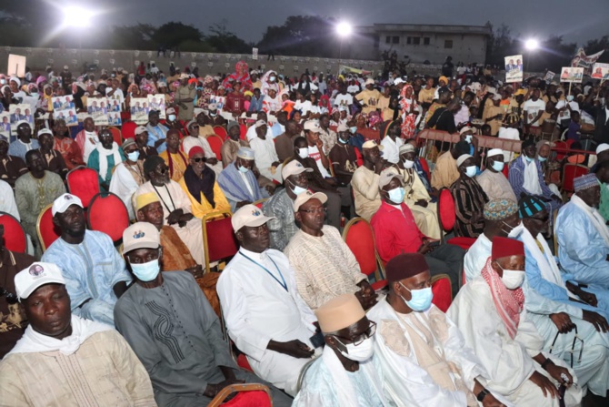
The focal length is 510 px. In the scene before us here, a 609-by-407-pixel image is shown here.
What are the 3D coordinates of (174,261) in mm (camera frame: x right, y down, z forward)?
(-1259, 566, 4914)

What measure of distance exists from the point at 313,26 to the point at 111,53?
42.1 meters

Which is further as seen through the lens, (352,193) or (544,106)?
(544,106)

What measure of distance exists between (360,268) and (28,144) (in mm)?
6550

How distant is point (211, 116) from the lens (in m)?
13.5

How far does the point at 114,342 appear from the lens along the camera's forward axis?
2.88m

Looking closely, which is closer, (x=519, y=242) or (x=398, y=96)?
(x=519, y=242)

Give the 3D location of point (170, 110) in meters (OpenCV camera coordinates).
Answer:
(-3.24, -2.24, 12.23)

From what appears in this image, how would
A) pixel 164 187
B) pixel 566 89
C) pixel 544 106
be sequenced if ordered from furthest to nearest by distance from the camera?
pixel 566 89, pixel 544 106, pixel 164 187

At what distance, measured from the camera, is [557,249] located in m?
5.29

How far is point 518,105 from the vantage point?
16.8 metres

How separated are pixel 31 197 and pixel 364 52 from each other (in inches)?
2025

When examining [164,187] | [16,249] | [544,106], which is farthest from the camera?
[544,106]

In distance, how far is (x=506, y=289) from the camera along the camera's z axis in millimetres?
3654

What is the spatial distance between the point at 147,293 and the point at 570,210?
4.23 metres

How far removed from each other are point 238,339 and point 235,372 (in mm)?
258

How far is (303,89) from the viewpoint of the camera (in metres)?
22.4

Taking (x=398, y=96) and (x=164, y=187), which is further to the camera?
(x=398, y=96)

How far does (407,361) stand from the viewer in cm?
295

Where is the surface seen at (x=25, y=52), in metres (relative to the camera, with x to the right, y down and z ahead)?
(-13.72, -7.43, 24.89)

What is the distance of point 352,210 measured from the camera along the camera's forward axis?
7.56 meters

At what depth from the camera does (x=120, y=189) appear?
22.9 ft

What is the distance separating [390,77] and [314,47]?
116 feet
